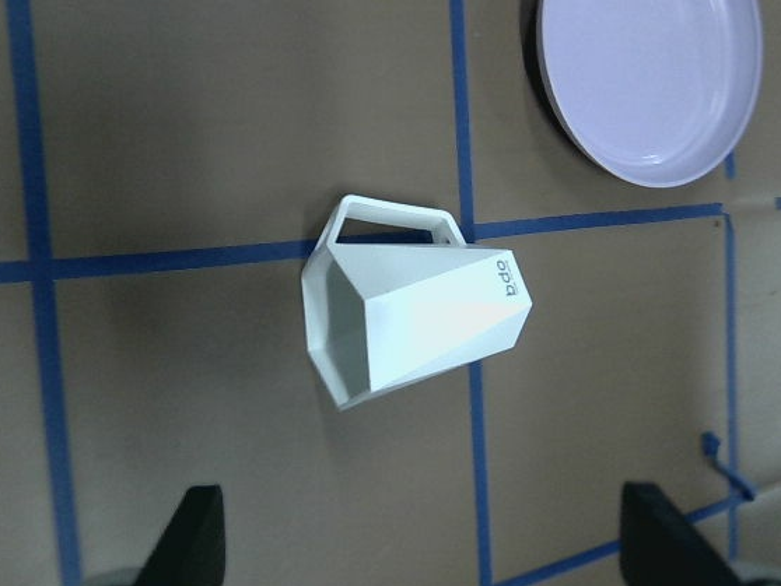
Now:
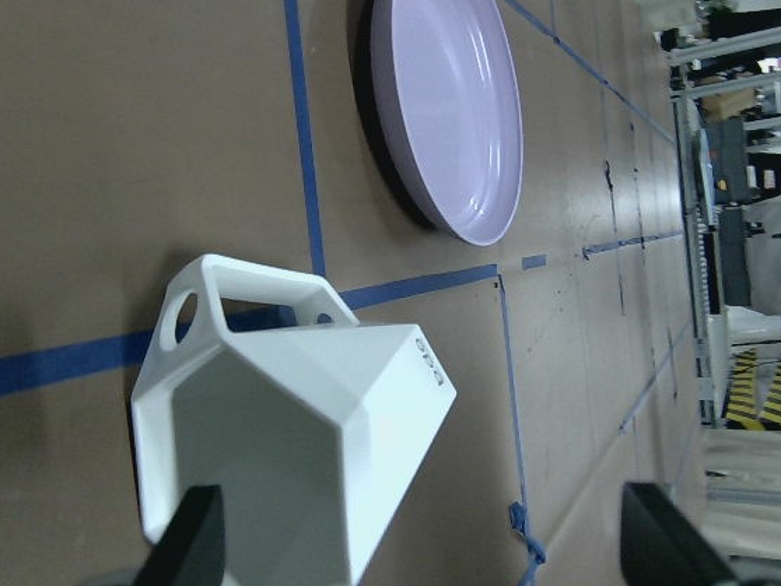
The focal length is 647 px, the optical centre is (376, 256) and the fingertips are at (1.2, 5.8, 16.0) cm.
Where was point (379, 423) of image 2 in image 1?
[412, 305]
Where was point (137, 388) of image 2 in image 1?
[304, 271]
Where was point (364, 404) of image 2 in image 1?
[398, 292]
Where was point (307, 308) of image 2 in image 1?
[438, 232]
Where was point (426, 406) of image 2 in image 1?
[487, 306]
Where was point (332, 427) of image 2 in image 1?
[362, 300]
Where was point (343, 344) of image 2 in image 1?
[415, 257]
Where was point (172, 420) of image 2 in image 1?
[326, 291]
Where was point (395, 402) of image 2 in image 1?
[437, 297]
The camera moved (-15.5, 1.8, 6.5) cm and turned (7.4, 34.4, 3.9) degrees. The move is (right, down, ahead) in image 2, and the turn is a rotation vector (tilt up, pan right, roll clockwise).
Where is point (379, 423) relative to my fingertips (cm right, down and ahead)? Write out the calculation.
Same point in image 1: (412, 305)
Lens distortion: small
Without the rotation = (412, 305) rotated by (-7.4, -34.4, -3.9) degrees = (-13, 421)
Disparity in x = -13 - 379 = -392 px
Pixels from centre = -13 - 376 = -389 px
Depth = (focal length * move right - pixels from centre * move ahead) / disparity = (647 * (-15.5) - (-389) * 6.5) / (-392) = (-10028.5 - (-2528.5)) / (-392) = -7500 / (-392) = 19.1 cm
Right of the camera = (x - centre x) * depth / focal length = (379 - 376) * 19.1 / 647 = 0.1 cm
Down from the camera = (y - centre y) * depth / focal length = (423 - 256) * 19.1 / 647 = 4.9 cm
From the fingertips = (right, down, depth) - fingertips = (0.1, 4.9, 19.1) - (1.2, 5.8, 16.0) = (-1.1, -0.9, 3.1) cm
Would closing now pinch that exact spot? no
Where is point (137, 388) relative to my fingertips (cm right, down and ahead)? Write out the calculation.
Same point in image 1: (304, 271)
Lens distortion: small
Without the rotation = (304, 271) rotated by (-7.4, -34.4, -3.9) degrees = (-182, 399)
Disparity in x = -182 - 137 = -319 px
Pixels from centre = -182 - 376 = -558 px
Depth = (focal length * move right - pixels from centre * move ahead) / disparity = (647 * (-15.5) - (-558) * 6.5) / (-319) = (-10028.5 - (-3627)) / (-319) = -6401.5 / (-319) = 20.1 cm
Right of the camera = (x - centre x) * depth / focal length = (137 - 376) * 20.1 / 647 = -7.4 cm
Down from the camera = (y - centre y) * depth / focal length = (388 - 256) * 20.1 / 647 = 4.1 cm
From the fingertips = (right, down, depth) - fingertips = (-7.4, 4.1, 20.1) - (1.2, 5.8, 16.0) = (-8.6, -1.7, 4.1) cm
Would closing now pinch that exact spot? no
